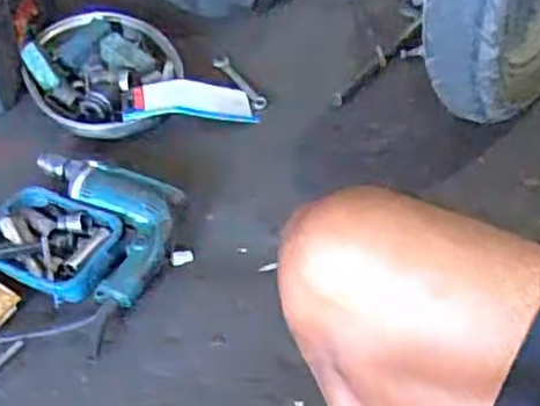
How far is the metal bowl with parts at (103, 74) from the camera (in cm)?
117.6
